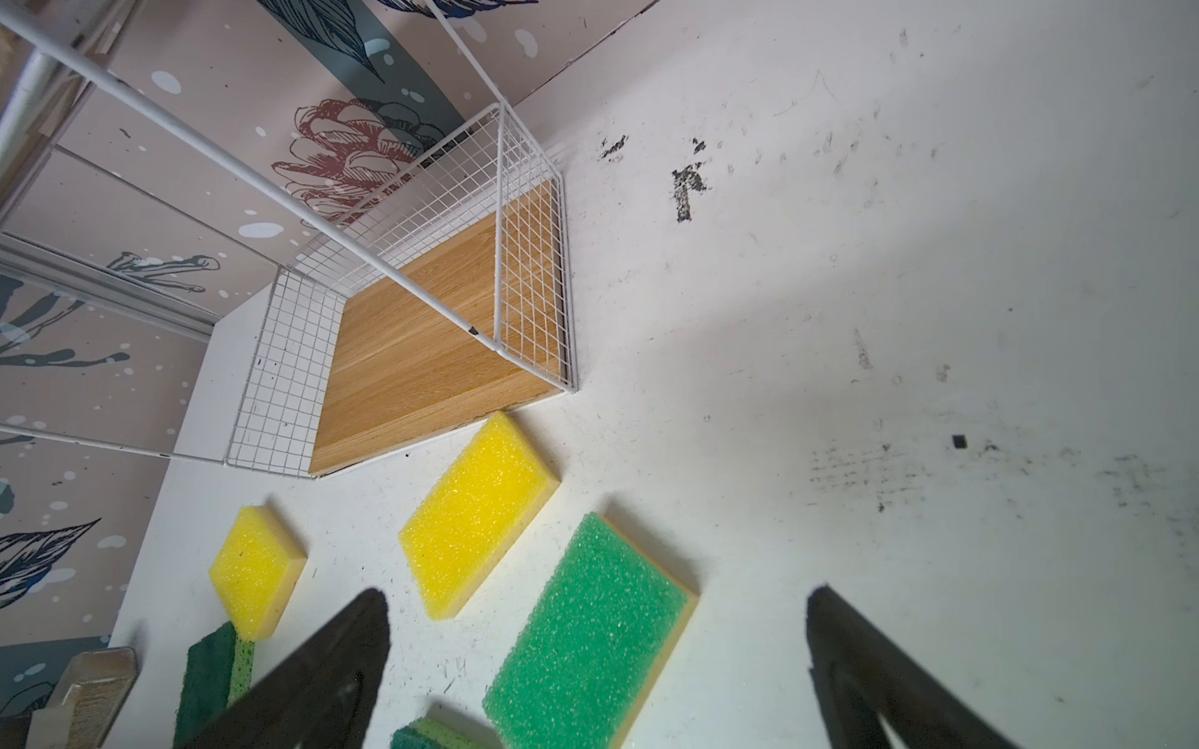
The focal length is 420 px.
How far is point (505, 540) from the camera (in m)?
0.269
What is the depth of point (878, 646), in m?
0.075
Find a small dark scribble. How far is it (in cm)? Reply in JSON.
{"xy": [689, 180], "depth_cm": 30.6}
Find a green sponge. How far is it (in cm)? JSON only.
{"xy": [584, 661], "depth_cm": 21.1}
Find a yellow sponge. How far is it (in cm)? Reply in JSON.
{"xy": [497, 485], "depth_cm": 27.7}
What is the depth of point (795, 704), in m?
0.181
